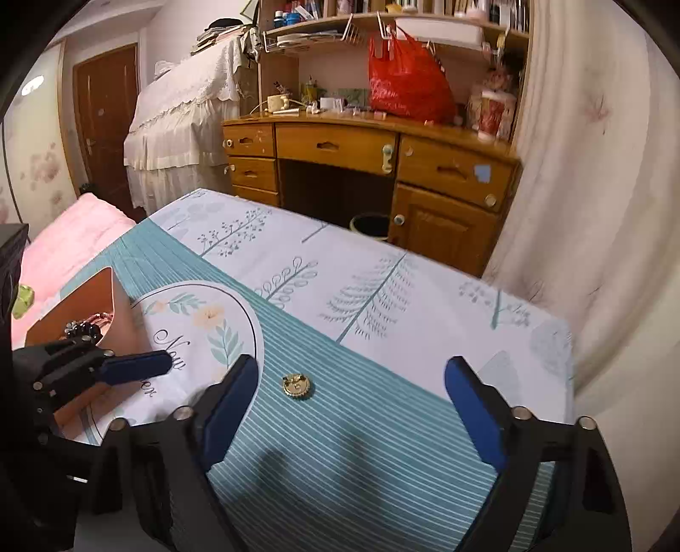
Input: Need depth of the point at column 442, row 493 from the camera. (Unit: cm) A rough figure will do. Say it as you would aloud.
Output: fifteen centimetres
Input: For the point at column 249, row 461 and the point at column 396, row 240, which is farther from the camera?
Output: the point at column 396, row 240
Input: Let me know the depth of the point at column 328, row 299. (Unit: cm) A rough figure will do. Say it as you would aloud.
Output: twenty-nine centimetres
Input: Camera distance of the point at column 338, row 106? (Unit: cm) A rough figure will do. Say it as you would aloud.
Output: one hundred eight centimetres
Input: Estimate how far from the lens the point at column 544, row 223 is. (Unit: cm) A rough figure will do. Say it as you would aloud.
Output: thirty-nine centimetres
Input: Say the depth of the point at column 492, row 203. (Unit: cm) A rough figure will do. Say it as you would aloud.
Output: seventy-seven centimetres
